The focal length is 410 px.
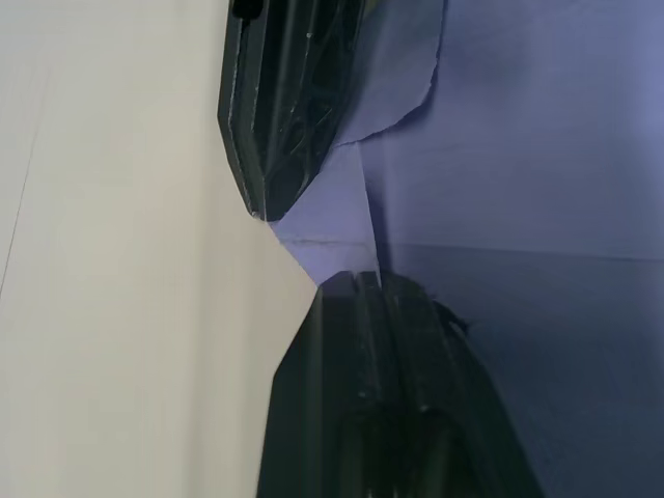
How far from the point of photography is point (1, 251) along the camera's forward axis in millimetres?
266

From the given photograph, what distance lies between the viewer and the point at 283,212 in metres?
0.11

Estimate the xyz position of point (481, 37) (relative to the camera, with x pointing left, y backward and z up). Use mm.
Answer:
(-35, -96, 50)

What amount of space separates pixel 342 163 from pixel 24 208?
10.01 inches

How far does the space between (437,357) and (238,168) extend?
0.07 m

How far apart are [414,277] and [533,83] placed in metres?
0.05

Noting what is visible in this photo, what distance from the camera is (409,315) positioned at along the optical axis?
68mm

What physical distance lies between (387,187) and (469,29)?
0.04 m

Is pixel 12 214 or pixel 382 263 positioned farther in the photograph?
pixel 12 214

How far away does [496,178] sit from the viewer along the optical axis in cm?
9.1

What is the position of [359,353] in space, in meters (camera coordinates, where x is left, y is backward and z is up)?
(-0.004, -0.062, -0.016)

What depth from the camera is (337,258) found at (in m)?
0.11

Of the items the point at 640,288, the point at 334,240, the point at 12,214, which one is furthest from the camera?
the point at 12,214

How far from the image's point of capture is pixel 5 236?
0.880 feet

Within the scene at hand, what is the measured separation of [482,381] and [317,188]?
2.63 inches

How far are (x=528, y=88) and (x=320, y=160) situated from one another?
0.168 feet

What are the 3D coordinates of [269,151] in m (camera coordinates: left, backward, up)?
(0.016, -0.101, 0.024)

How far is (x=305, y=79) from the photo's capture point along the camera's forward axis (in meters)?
0.09

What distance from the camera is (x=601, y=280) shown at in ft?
0.26

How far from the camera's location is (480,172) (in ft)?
0.30

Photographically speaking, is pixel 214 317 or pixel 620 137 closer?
pixel 620 137

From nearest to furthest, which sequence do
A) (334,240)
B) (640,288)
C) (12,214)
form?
(640,288), (334,240), (12,214)

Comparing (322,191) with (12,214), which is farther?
(12,214)
